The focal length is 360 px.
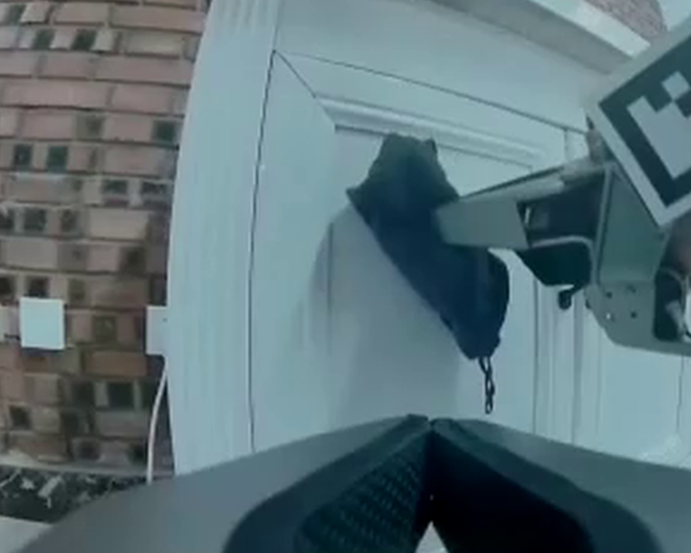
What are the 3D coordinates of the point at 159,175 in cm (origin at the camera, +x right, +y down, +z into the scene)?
(-36.2, -18.3, 66.2)

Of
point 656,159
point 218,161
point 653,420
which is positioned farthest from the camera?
point 653,420

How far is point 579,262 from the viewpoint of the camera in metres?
0.181

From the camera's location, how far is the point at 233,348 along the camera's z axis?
0.801 feet

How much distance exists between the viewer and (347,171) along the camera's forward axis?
0.263 metres

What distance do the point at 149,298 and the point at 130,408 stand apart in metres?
0.208

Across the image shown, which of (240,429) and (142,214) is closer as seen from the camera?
(240,429)

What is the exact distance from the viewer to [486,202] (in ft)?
0.598

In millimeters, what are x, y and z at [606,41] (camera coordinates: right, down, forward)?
(284, -265, 285)

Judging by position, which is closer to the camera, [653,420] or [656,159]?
[656,159]

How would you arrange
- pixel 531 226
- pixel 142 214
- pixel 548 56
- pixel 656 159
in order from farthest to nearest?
pixel 142 214 → pixel 548 56 → pixel 531 226 → pixel 656 159

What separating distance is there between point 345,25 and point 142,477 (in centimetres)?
80.4

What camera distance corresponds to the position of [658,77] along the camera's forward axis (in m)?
0.087

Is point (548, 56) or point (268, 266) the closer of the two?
point (268, 266)

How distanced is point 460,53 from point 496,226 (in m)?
0.206

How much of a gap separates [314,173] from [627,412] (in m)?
0.456

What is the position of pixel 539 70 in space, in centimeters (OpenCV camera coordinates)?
(19.8, -21.8, 30.6)

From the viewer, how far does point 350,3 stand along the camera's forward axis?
25.5cm

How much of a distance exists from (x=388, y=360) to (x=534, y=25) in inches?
14.08

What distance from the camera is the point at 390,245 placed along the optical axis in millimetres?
247

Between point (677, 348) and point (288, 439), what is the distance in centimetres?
25.0

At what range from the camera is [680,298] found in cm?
12.7

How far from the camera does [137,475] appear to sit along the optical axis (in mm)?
640
